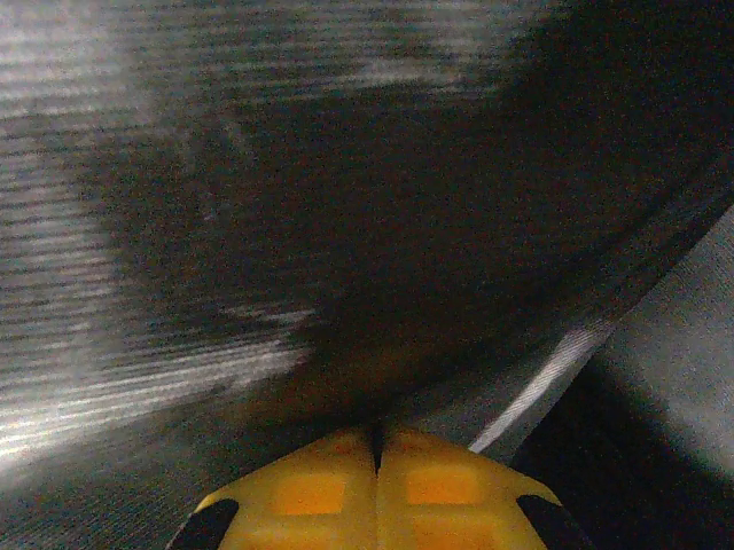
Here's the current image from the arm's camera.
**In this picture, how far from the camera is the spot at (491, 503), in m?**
0.061 m.

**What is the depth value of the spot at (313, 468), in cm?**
7.1 cm.

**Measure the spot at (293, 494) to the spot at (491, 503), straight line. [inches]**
1.2 in.

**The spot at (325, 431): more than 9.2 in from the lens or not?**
No.

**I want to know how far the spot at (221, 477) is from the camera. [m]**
0.102 m.

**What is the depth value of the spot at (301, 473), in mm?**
71 mm.

